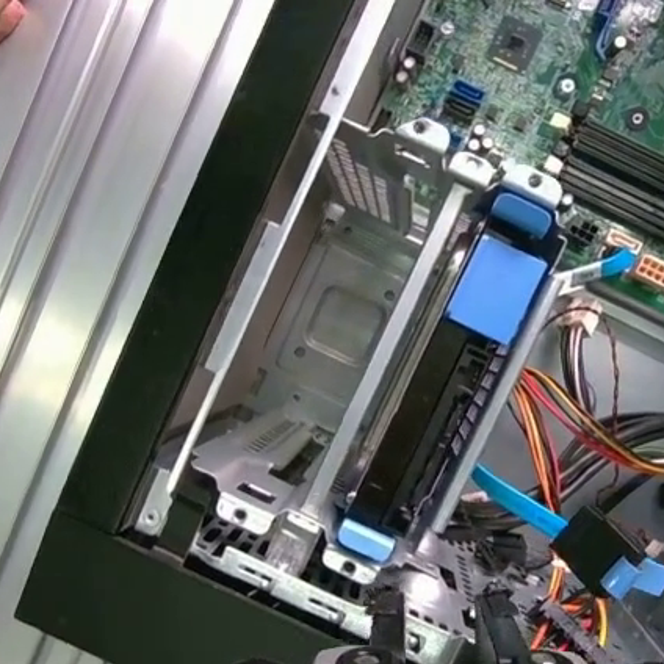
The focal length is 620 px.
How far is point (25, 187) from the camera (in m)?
0.33
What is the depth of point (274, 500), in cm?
19.9
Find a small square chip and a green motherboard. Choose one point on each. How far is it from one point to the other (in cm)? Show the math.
Small square chip: at (516, 38), depth ≈ 30.4 cm
Green motherboard: at (544, 61), depth ≈ 30.7 cm
Difference across the image ≈ 1.8 cm
Depth difference = 30.7 − 30.4 = 0.3 cm
Total distance = √(difference across the image² + depth difference²) = √(1.8² + 0.3²) = 1.8 cm
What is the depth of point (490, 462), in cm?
33.4
